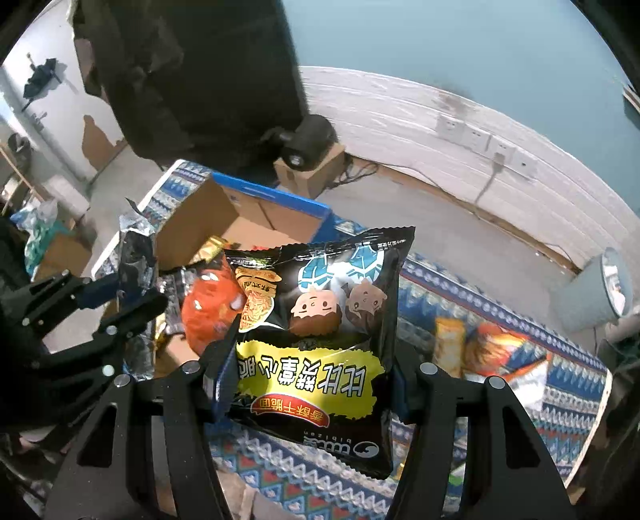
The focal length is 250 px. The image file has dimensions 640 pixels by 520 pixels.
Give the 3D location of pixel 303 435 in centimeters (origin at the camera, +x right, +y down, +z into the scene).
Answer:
(-0.3, 6.4, 7.4)

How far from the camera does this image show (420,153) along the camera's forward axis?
2.324ft

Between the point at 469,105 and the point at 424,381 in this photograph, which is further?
the point at 469,105

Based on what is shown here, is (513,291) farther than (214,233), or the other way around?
(513,291)

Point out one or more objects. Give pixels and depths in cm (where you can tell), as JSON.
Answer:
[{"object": "bin", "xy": [596, 291]}, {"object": "orange bag", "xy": [208, 312], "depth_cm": 26.7}, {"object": "cloth", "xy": [520, 320]}, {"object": "black snack bag", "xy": [315, 343], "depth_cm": 8.4}]

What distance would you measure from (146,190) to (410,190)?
4.719ft

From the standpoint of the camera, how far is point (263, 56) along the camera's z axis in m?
0.533

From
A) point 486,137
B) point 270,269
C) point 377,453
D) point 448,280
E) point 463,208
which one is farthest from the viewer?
point 463,208

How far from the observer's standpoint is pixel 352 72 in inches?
22.88

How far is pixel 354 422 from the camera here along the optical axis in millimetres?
73

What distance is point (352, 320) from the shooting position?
8.6 cm

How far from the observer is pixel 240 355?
8.8 centimetres

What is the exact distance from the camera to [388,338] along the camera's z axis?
3.31 inches

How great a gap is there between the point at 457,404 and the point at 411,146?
826mm

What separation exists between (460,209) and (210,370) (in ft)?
3.020

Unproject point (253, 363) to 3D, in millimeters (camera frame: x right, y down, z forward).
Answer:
(-22, 38, 85)

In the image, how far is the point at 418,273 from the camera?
0.310m

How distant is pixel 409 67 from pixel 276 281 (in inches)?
27.25
